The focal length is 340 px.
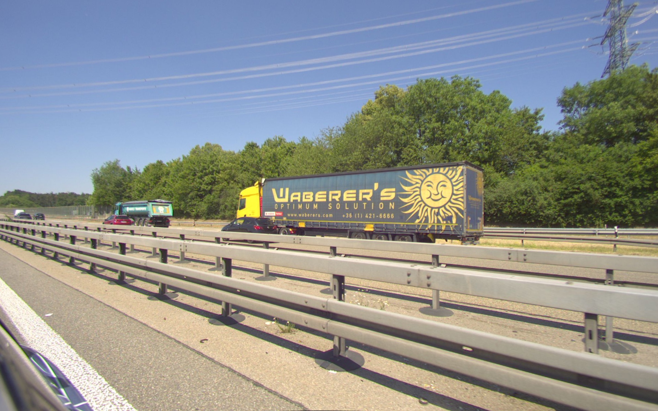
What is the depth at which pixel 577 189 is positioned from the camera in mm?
30051

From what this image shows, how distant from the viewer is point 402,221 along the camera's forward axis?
1642cm

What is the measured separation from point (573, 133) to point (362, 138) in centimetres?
2343

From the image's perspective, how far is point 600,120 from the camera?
3169 centimetres

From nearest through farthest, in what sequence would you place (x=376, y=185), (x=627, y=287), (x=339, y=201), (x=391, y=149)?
(x=627, y=287) → (x=376, y=185) → (x=339, y=201) → (x=391, y=149)

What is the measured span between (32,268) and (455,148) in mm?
43340

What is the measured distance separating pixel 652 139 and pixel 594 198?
20.7 feet

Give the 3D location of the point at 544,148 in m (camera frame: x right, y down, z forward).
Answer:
(24.16, -5.91, 37.51)

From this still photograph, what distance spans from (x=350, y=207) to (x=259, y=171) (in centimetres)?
3961

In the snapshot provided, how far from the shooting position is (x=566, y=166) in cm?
3232

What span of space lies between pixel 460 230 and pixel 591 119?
96.6 feet

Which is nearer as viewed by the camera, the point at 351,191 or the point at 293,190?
the point at 351,191

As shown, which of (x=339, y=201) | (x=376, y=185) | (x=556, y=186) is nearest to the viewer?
(x=376, y=185)

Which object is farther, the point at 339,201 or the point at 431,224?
the point at 339,201

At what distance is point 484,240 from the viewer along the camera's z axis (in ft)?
47.6

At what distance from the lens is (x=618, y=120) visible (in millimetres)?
31278

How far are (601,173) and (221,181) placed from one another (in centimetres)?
5134

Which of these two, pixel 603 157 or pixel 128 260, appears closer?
pixel 128 260

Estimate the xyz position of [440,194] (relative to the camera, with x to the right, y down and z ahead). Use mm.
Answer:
(5232, -453, 15325)

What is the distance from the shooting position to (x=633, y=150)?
2978 centimetres

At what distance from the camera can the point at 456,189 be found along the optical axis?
48.8ft

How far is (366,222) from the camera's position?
17.7 metres

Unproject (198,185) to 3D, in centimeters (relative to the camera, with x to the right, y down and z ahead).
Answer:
(-2199, -327, 6014)
